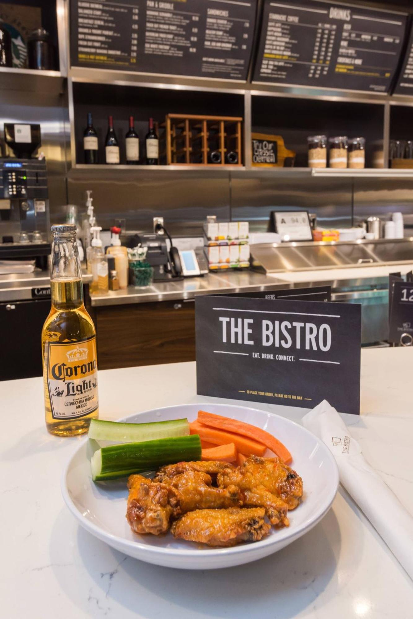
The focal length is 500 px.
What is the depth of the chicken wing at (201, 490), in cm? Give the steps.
Edge pixels: (163, 482), (239, 503)
Real span ≈ 9.8 cm
Apparent span = √((239 − 163)² + (503 − 482)²) = 79 px
Distance from the camera = focal length × real span ÷ apparent span = 500 × 9.8 ÷ 79 = 62.0 cm
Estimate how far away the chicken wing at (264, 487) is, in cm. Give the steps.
Edge pixels: (218, 473), (288, 524)
Real span ≈ 11.3 cm
Apparent span = √((288 − 218)² + (524 − 473)²) = 87 px
Distance from the camera = focal length × real span ÷ apparent span = 500 × 11.3 ÷ 87 = 64.9 cm
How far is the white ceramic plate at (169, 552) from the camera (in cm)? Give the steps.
Edge pixels: (61, 487), (338, 487)
Real span ≈ 36.3 cm
Apparent span = 338 − 61 = 277 px
Distance from the camera = focal length × real span ÷ apparent span = 500 × 36.3 ÷ 277 = 65.5 cm
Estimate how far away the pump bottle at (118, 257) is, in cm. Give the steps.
Edge pixels: (110, 230), (127, 285)
Real span ≈ 33.2 cm
Apparent span = √((127 − 110)² + (285 − 230)²) = 58 px
Distance from the camera = focal length × real span ÷ apparent span = 500 × 33.2 ÷ 58 = 286.2 cm
